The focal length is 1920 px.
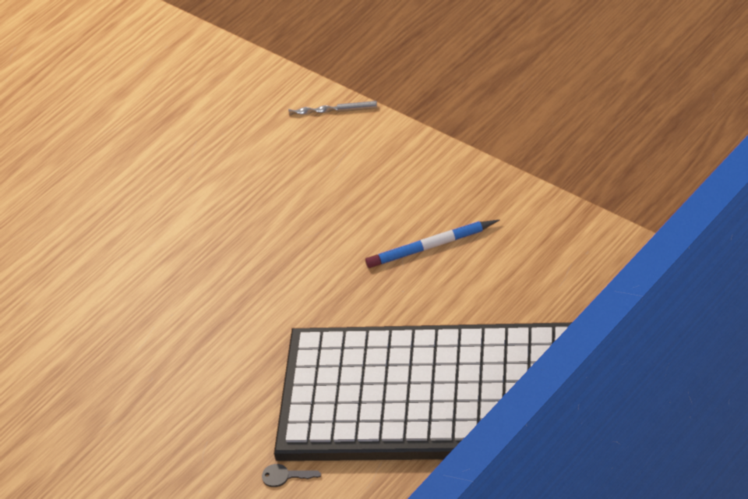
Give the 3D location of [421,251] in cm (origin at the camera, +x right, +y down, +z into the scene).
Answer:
(4.0, 0.2, 164.5)

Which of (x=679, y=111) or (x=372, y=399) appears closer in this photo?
(x=372, y=399)

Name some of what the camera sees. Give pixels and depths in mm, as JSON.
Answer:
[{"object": "pen", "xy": [428, 243], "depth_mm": 1642}]

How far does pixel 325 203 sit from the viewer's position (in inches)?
67.04

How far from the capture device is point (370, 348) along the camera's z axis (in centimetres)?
156.1

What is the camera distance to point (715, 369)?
112.7 cm

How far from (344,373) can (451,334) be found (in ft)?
0.307

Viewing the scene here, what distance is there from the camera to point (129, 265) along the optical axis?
5.512 ft

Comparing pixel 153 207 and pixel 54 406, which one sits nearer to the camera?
pixel 54 406

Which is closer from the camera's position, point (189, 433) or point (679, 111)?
point (189, 433)

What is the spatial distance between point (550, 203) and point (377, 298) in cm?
17.8

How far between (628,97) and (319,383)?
1.494 m

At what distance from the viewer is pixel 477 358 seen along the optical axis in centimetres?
153.6

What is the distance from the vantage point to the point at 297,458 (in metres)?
1.503

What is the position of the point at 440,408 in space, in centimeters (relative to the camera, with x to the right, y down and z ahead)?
(5.2, 12.4, 150.5)

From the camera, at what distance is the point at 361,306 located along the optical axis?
1.613 metres

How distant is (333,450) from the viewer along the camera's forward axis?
1494mm

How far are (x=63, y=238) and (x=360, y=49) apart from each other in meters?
1.429
